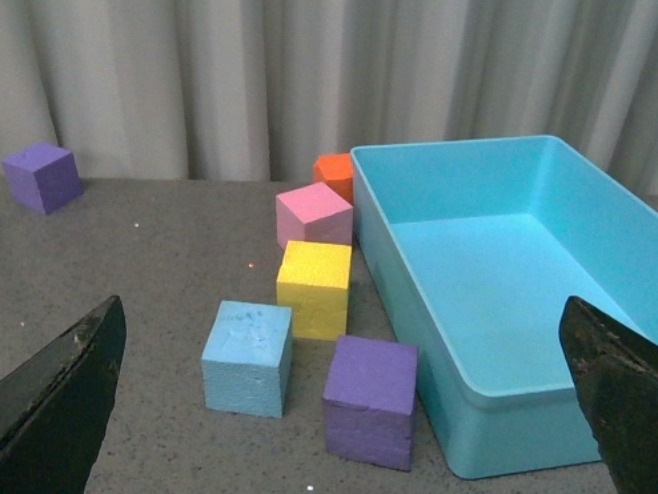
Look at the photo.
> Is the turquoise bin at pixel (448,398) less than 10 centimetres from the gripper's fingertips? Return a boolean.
false
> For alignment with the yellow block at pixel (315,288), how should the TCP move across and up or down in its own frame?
right 1.3 centimetres / down 21.5 centimetres
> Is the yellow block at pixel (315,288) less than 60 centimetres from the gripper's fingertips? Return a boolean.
true
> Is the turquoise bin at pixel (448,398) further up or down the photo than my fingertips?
down
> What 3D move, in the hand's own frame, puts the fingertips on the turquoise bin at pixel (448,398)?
right 9.5 centimetres / down 21.7 centimetres / forward 15.3 centimetres
